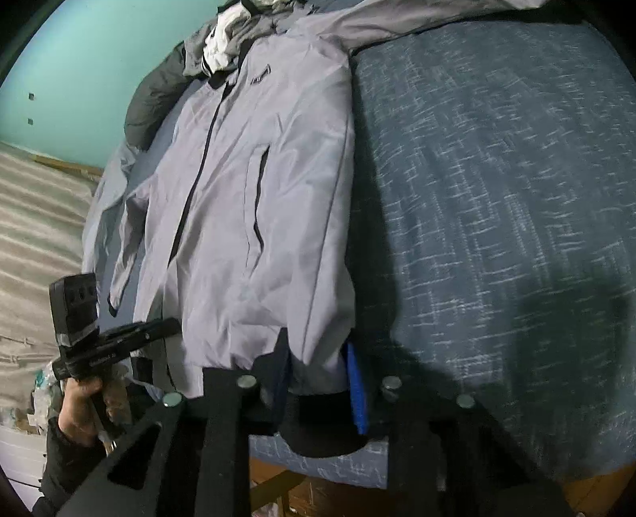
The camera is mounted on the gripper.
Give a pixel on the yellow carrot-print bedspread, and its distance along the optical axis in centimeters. Not visible
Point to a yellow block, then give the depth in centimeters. Not in frame
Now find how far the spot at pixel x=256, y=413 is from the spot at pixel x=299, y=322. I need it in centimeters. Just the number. 4.8
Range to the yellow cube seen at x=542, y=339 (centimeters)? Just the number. No yellow cube visible
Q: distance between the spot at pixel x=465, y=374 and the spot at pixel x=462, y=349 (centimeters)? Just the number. 1.2
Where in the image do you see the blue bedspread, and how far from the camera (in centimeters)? x=498, y=198, 9.9 centimetres
